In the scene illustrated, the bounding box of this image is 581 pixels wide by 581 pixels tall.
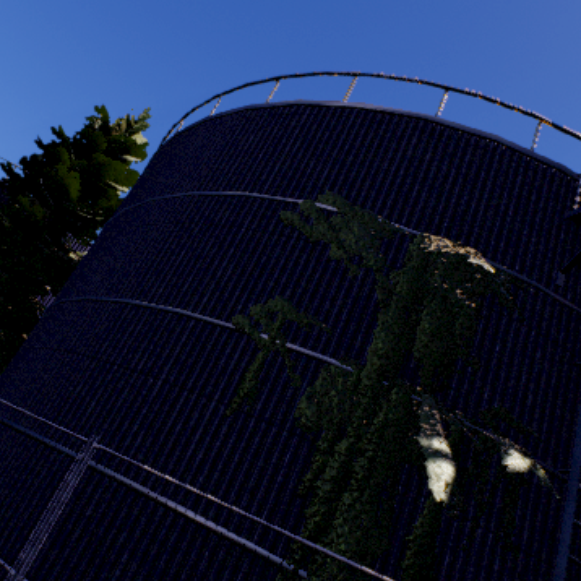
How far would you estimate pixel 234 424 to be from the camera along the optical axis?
838 centimetres

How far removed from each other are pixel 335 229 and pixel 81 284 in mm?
6301

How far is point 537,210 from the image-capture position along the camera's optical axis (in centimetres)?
1112

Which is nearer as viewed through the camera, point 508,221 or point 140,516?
point 140,516

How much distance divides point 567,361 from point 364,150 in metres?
5.51

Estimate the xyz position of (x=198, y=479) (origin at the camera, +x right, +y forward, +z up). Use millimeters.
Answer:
(-1450, 7949, -2903)

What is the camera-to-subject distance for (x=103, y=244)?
13.1 m

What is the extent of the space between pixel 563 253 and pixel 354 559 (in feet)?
23.3

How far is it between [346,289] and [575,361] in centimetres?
419

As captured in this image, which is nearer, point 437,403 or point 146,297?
point 437,403

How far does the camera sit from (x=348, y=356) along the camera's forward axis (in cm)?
900

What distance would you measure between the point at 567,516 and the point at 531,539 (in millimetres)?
614

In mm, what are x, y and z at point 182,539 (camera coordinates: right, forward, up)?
(-1611, 7522, -3631)

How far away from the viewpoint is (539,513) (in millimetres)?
8729

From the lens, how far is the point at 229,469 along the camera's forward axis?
26.3 ft

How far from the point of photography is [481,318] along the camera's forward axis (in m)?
9.62

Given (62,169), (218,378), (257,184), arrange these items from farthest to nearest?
(62,169)
(257,184)
(218,378)

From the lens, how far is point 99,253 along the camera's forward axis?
1273 cm

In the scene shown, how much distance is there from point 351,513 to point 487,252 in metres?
5.48

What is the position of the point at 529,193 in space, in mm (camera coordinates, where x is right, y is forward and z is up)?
(4699, 11261, 1968)

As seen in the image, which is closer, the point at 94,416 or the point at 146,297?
the point at 94,416

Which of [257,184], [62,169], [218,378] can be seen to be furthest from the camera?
[62,169]

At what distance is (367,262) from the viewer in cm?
983
